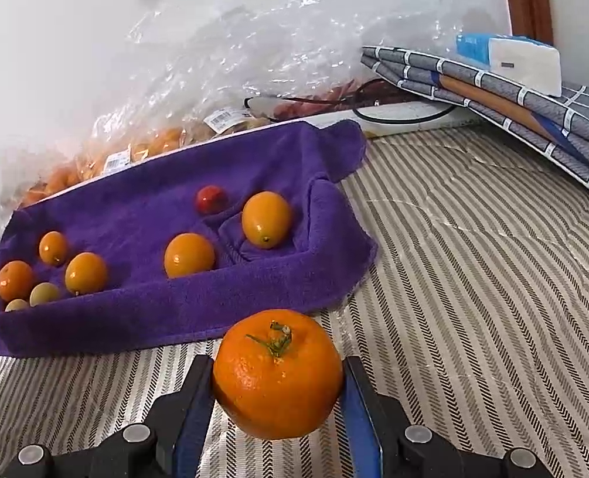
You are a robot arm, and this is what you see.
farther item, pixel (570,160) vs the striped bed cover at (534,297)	pixel (570,160)
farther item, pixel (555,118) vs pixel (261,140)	pixel (261,140)
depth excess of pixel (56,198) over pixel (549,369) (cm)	23.9
